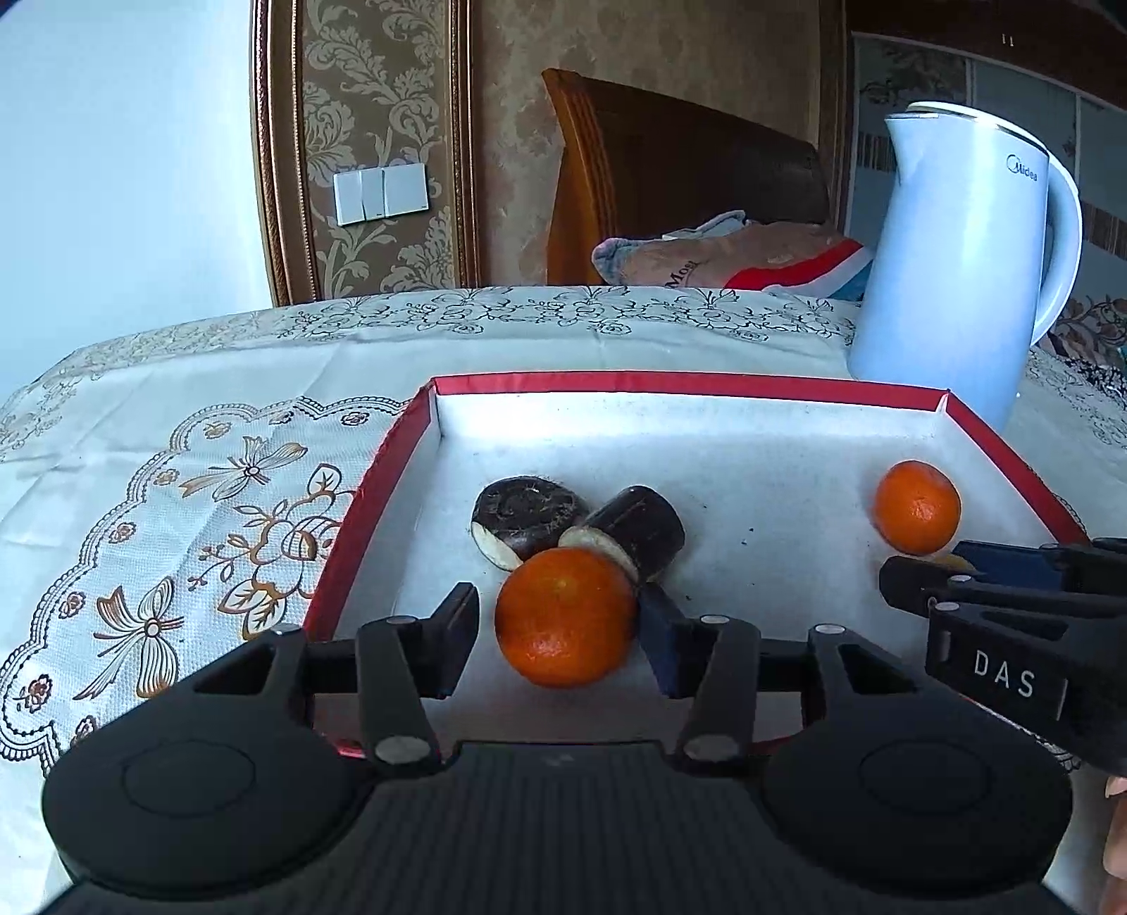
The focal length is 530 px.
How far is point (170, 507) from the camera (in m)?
0.227
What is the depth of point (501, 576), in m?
0.197
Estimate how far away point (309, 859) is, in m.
0.038
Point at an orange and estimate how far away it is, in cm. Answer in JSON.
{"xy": [565, 608], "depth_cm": 14.3}
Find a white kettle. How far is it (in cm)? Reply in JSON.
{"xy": [956, 306], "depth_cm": 27.0}
